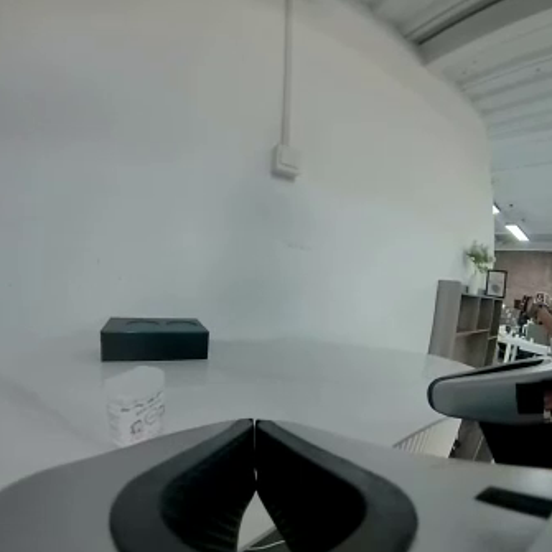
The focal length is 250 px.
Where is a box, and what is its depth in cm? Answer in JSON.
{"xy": [129, 340], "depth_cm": 49.4}
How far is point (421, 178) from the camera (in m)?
1.024
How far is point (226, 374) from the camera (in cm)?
49.9
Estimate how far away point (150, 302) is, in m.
0.639
